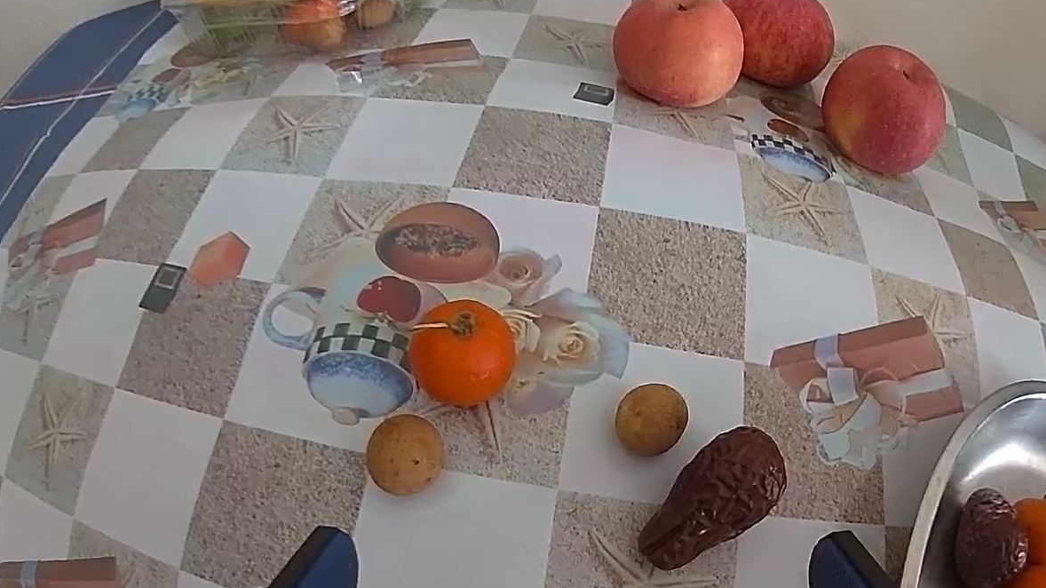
Prompt: In a frame centered on the tangerine at [463, 353] with image x pointing right, is the x coordinate of the dark date positive or negative?
Response: Positive

Prompt: If the dark date slid into the tangerine at [463, 353], which way would the tangerine at [463, 353] get knocked from the camera's view, right or left?
Response: Left

Prompt: Scanning upward from the bottom edge of the image, which of the tangerine at [463, 353] or the dark date do you hit last?
Response: The tangerine

Prompt: If y increases upward from the bottom of the image, is the y of the dark date minus the y of the tangerine at [463, 353] positive or negative?
Response: Negative

